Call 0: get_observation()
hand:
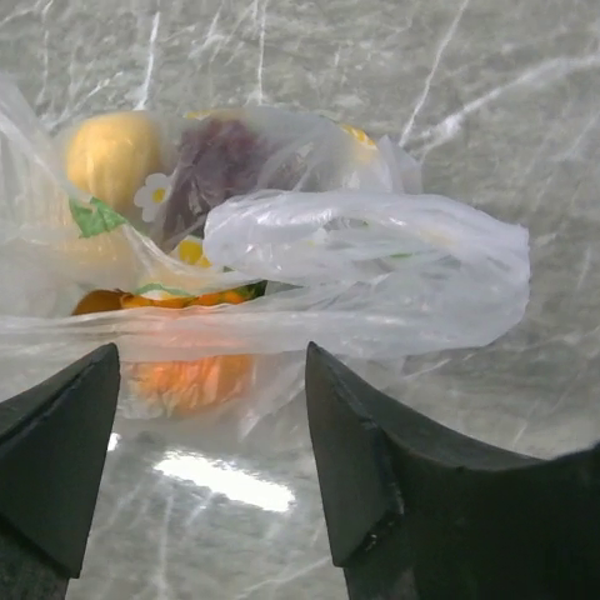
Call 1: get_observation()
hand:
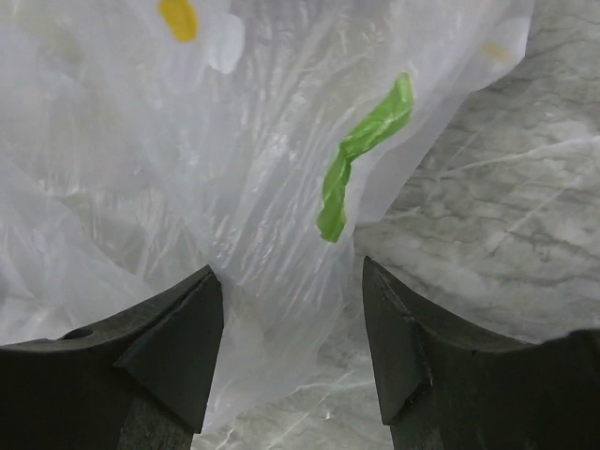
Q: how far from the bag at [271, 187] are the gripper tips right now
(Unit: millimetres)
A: roughly 48 mm
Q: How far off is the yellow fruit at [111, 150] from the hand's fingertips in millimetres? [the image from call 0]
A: roughly 258 mm
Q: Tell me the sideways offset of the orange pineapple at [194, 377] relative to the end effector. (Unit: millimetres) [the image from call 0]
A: left by 14 mm
